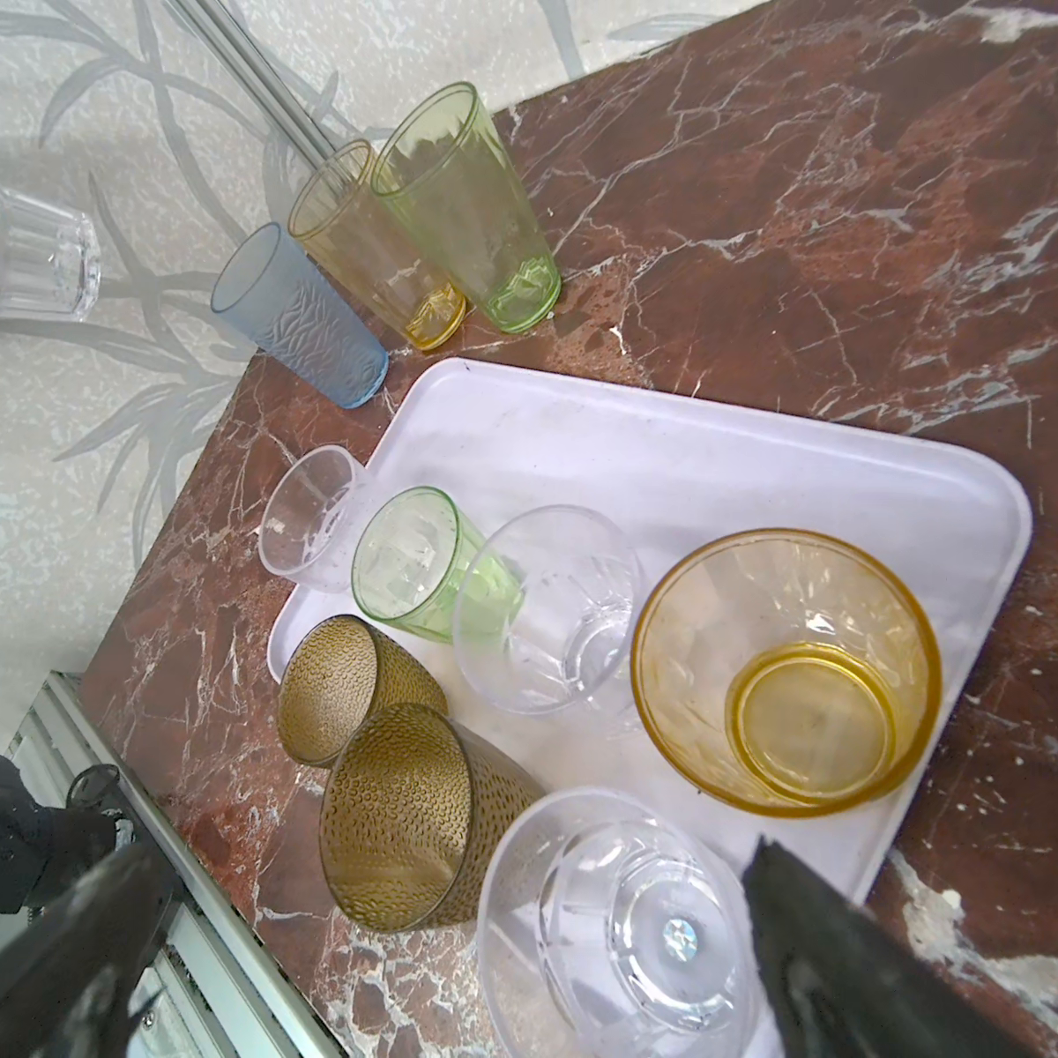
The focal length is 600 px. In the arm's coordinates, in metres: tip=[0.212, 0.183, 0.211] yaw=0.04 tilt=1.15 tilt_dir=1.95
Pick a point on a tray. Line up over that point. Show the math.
Tray: pixel (515, 438)
Going straight down, the gripper lands at: (753, 920)
Error right in the picture ≈ -0.086 m
Error up in the picture ≈ 0.269 m
Picture right, in the arm's axes = (cos(yaw), sin(yaw)) = (cos(0.04), sin(0.04)) = (0.999, 0.040)
Picture up, in the arm's axes = (-sin(yaw), cos(yaw)) = (-0.040, 0.999)
Move = error right × picture right + error up × picture up = -0.086 × (0.999, 0.040) + 0.269 × (-0.040, 0.999) = (-0.097, 0.265) m
Goal = tip + move = (0.212, 0.183) + (-0.097, 0.265) = (0.115, 0.448) m
Distance to move = √((-0.097)² + 0.265²) = 0.282 m
Already lined up (within 0.02 m)? 0.282 ≥ 0.02, so no
